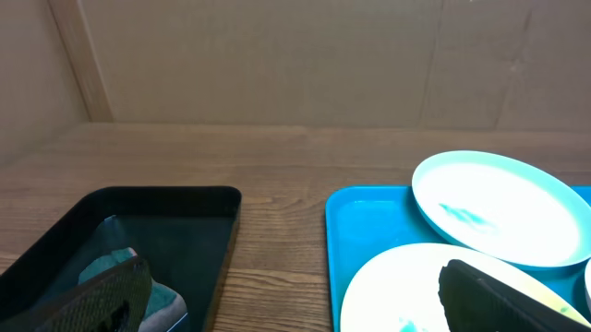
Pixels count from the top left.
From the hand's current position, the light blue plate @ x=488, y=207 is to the right.
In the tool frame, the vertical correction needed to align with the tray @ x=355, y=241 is 0.146 m down.
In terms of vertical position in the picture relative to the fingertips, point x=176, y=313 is further down.
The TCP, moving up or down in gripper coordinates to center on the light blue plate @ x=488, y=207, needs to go 0.131 m down.
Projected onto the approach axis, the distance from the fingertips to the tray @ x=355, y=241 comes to 0.190 m.
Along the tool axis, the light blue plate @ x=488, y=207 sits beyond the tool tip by 0.231 m.
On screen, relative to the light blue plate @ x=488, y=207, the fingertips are lower.
